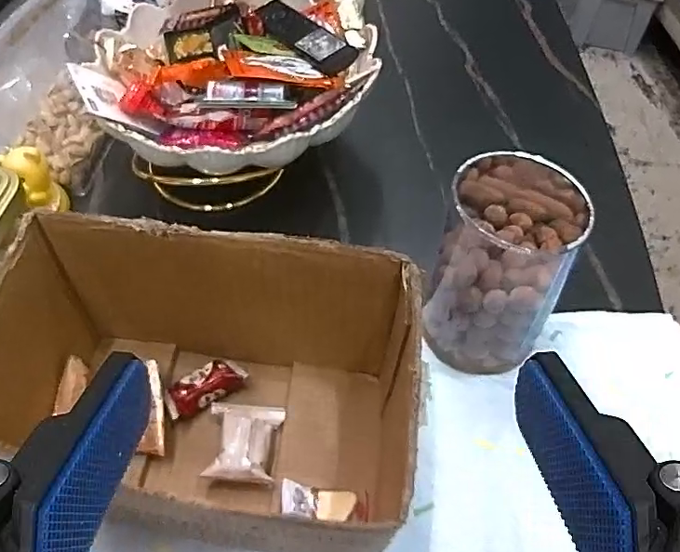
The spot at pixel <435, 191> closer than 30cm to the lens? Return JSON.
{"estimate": false}

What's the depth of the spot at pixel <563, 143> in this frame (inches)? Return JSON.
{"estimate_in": 23.7}

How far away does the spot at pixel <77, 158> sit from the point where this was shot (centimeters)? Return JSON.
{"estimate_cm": 53.3}

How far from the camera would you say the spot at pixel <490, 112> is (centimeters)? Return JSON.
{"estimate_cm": 62.7}

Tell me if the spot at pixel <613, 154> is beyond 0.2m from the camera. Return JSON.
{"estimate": true}

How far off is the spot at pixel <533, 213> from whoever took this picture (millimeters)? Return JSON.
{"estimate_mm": 397}

